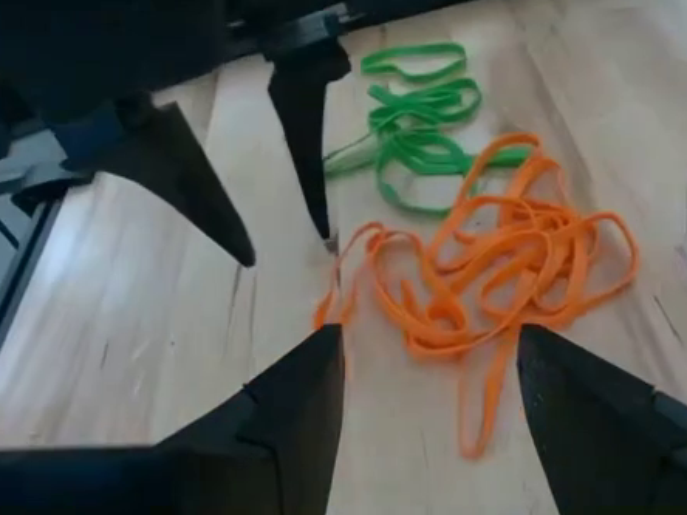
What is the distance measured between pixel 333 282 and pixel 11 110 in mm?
137

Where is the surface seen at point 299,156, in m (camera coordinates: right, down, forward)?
(-0.016, -0.038, 0.194)

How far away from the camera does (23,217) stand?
1.148 feet

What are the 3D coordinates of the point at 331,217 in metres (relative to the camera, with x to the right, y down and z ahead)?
(-0.005, -0.021, 0.271)

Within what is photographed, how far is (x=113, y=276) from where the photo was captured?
0.290 meters

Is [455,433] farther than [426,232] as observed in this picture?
No

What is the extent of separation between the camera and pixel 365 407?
20.1 cm

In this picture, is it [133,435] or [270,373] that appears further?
[133,435]

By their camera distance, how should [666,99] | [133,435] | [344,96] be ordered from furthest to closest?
[344,96], [666,99], [133,435]

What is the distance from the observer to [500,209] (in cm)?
23.4

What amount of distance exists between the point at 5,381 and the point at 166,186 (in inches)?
5.96

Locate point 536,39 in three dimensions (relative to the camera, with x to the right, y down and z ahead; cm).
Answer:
(12.7, -14.4, 31.8)

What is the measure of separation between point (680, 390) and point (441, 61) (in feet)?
0.809

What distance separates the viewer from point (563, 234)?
212 millimetres

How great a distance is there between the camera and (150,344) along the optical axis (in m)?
0.253

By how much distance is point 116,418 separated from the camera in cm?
23.2

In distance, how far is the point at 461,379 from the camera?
0.643ft

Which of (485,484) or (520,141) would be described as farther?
(520,141)

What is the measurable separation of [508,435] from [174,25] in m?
0.166

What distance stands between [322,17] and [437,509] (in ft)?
0.573

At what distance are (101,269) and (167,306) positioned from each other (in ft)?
0.194

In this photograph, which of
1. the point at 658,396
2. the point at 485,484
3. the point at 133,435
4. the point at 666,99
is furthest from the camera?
the point at 666,99

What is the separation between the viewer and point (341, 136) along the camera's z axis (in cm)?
30.9
